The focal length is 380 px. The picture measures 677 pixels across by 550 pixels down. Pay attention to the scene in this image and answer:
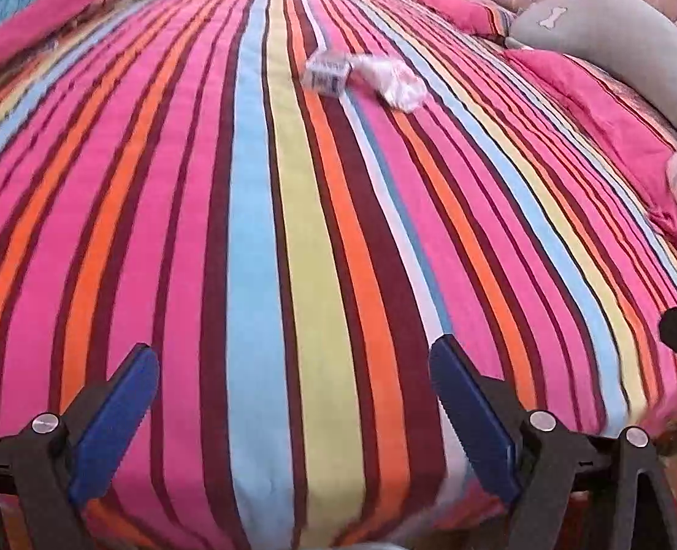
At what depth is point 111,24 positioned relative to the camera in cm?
47.4

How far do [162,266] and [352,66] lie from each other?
327 mm

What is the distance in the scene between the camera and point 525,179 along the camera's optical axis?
381 mm

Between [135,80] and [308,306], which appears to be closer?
[308,306]

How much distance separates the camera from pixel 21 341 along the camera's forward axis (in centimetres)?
16.0

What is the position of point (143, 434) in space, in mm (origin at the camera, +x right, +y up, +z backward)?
(-96, -83, -160)

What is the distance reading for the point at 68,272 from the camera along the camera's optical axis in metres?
0.19

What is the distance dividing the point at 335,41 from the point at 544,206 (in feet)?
1.40

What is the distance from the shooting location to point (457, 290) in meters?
0.26

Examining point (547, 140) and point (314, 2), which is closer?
point (547, 140)

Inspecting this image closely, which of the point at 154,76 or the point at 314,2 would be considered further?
the point at 314,2

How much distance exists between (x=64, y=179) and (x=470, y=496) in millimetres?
381

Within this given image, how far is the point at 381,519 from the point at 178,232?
0.748 ft

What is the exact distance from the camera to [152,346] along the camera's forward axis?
185 millimetres

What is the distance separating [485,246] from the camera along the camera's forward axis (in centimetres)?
29.1

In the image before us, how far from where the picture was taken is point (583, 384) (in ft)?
0.77

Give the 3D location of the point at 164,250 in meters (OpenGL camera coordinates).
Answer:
(-0.111, 0.015, -0.222)
